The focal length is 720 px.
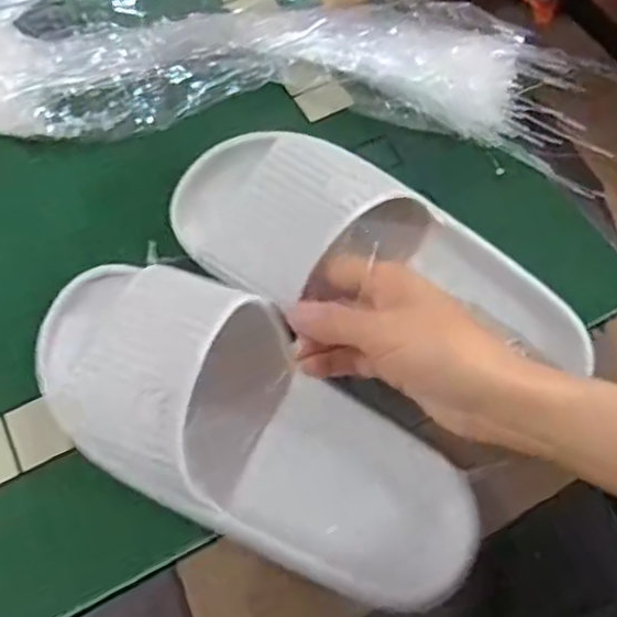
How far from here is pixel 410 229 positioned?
1.405 ft

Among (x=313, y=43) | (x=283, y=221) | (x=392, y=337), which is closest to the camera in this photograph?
(x=392, y=337)

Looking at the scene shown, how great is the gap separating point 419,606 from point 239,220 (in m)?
0.235

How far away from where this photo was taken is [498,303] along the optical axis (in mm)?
413

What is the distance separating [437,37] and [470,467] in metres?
0.293

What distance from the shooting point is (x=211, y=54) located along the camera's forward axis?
533 millimetres

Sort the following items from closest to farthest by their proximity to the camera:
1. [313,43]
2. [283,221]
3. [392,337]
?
[392,337] < [283,221] < [313,43]

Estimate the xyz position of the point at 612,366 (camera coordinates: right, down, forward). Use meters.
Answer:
(0.203, 0.037, 0.472)

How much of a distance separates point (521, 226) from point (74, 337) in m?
0.307

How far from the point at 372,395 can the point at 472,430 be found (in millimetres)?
84

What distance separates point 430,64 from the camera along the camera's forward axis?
1.629 ft

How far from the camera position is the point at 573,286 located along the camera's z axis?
0.499m

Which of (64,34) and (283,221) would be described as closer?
(283,221)

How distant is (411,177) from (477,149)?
2.13 inches

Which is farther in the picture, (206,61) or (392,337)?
(206,61)

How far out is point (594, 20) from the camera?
0.577 meters

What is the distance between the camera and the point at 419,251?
423 mm

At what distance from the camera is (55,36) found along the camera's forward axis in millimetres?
529

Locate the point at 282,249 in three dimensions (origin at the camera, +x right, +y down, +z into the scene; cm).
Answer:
(-1.3, -3.5, 40.7)

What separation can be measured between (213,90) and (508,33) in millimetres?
219

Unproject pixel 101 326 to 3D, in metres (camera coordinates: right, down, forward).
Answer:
(-0.116, 0.008, 0.419)

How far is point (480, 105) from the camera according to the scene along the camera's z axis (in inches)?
19.39
